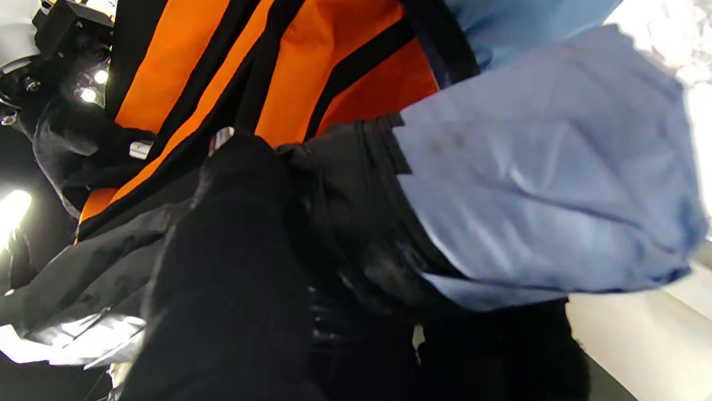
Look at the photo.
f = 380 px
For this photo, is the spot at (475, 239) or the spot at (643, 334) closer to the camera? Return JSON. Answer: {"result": "spot at (475, 239)"}
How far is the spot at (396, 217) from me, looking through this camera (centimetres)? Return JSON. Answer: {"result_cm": 8.2}
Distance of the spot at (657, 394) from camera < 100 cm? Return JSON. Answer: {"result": true}
